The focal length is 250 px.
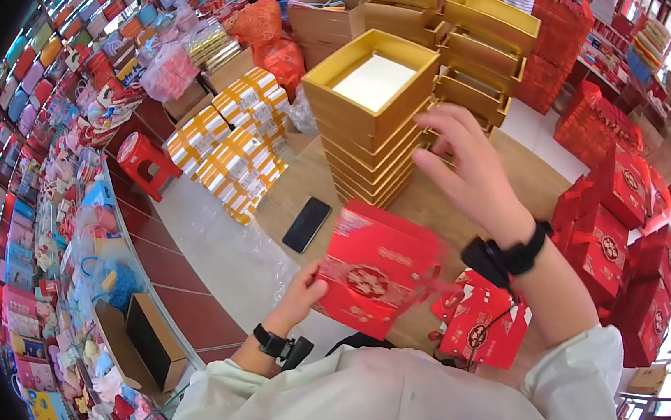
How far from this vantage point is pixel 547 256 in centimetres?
17.7

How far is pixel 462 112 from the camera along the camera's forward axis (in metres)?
0.216

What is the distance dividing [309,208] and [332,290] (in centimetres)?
40.2

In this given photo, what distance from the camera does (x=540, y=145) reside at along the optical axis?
1.400m

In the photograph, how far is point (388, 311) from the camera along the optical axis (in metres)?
0.338

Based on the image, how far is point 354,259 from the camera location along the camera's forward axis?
1.072 ft

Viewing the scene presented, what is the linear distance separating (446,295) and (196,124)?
1.450 meters

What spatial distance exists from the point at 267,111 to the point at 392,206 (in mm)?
1080

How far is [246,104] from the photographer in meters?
1.291

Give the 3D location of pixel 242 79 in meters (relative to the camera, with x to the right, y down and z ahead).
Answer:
(-0.574, -0.785, 1.313)

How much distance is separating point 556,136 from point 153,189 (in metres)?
3.435

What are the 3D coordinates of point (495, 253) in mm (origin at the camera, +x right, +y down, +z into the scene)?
(169, 46, 226)

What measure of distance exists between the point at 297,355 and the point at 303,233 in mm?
384

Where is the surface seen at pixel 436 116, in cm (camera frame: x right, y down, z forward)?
(9.9, -9.3, 22.5)

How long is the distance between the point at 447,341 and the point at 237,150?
123.4 centimetres

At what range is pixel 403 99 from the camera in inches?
11.25

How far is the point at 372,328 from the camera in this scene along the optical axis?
35.1 centimetres

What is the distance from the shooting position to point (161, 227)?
1.784 meters
